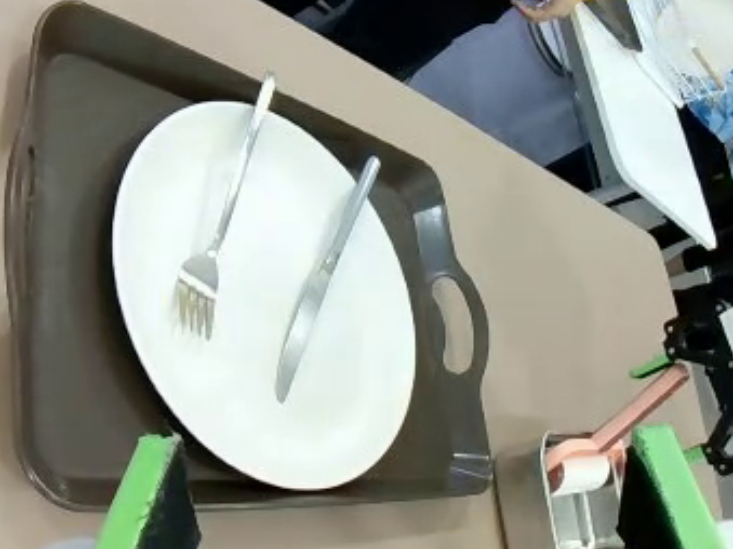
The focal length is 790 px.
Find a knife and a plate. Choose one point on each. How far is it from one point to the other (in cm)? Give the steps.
Knife: at (314, 292), depth ~ 52.3 cm
Plate: at (318, 439), depth ~ 47.6 cm
Gap across the image ~ 8.9 cm
Depth gap = 52.3 - 47.6 = 4.7 cm
Straight-line distance = sqrt(gap across the image**2 + depth gap**2) = sqrt(8.9**2 + 4.7**2) = 10.1 cm
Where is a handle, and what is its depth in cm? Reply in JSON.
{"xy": [271, 83], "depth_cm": 51.2}
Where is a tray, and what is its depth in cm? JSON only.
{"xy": [107, 81], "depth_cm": 45.6}
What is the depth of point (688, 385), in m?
1.150
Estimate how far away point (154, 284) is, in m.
0.422
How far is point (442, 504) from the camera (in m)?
0.578
